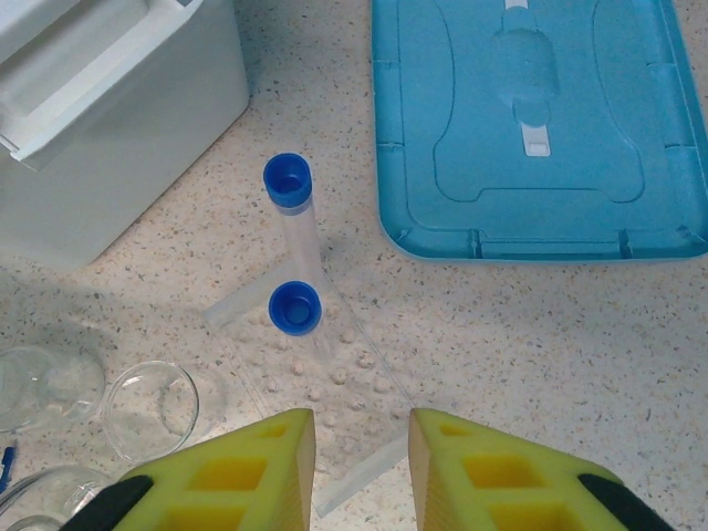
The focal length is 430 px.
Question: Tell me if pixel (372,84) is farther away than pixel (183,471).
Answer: yep

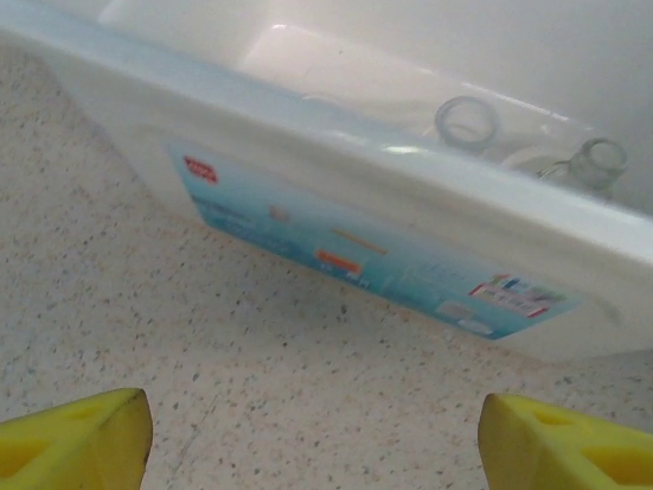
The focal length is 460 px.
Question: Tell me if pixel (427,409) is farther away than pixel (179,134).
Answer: yep

